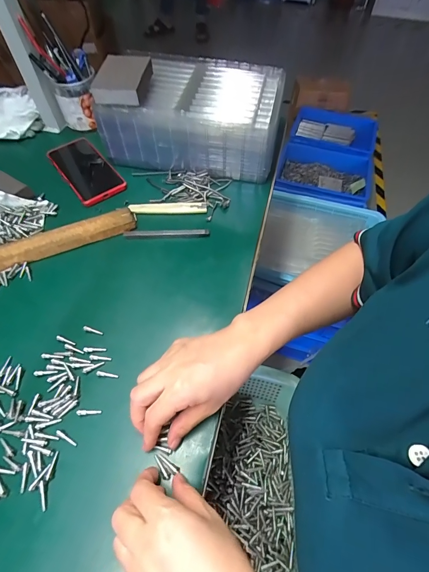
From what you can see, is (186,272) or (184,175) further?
(184,175)

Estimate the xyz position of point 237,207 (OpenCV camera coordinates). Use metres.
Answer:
(0.036, -0.125, 0.501)

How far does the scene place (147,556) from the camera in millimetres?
216

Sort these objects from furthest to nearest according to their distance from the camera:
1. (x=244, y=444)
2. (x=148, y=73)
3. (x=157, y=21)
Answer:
(x=157, y=21), (x=148, y=73), (x=244, y=444)

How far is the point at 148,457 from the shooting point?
0.309 m

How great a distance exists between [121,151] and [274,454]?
1.673ft

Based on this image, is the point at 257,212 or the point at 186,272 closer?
the point at 186,272

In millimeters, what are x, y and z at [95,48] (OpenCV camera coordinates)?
(-599, -1196, 1582)

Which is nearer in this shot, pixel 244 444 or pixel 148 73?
pixel 244 444

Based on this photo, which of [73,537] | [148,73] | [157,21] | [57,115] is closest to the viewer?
[73,537]

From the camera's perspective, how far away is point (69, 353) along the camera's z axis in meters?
0.362

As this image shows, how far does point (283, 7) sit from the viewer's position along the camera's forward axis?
2.029m

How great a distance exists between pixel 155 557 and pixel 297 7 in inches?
116.56

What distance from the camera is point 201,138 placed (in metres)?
0.470

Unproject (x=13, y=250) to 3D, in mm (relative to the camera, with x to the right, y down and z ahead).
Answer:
(-272, -48, 426)

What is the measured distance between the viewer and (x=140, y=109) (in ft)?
1.494

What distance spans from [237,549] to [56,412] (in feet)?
0.706

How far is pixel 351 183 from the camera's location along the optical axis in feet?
4.671

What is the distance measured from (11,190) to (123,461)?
1.371 ft

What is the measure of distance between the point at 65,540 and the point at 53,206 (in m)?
0.426

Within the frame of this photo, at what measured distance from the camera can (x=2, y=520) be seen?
0.279 meters

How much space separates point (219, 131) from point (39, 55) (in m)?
0.309

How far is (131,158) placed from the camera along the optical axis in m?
0.522
